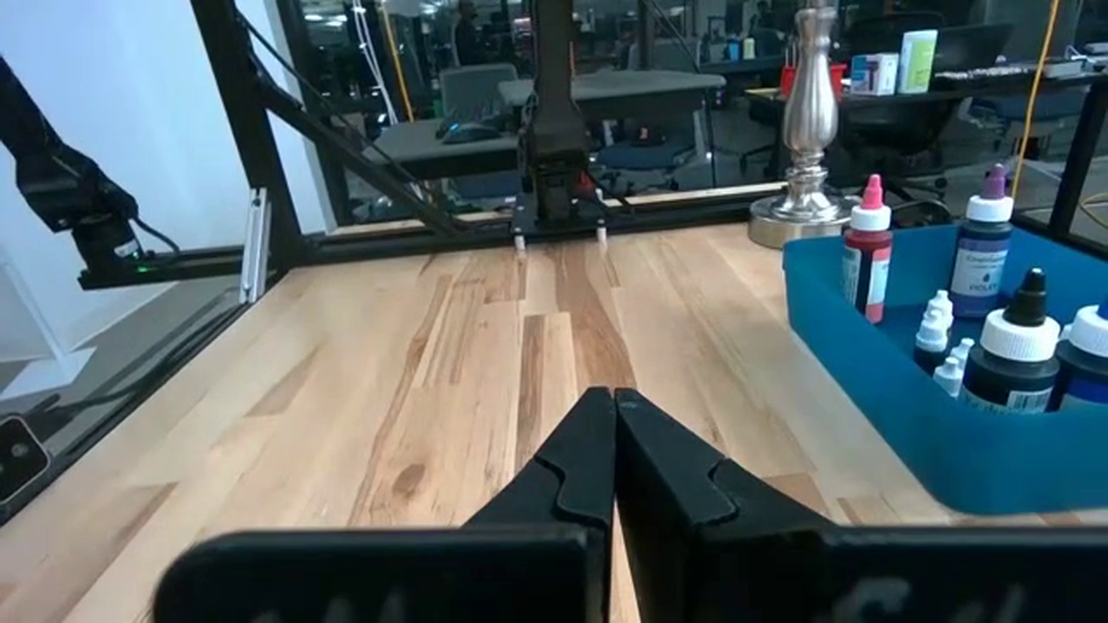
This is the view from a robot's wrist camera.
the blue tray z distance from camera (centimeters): 31.3
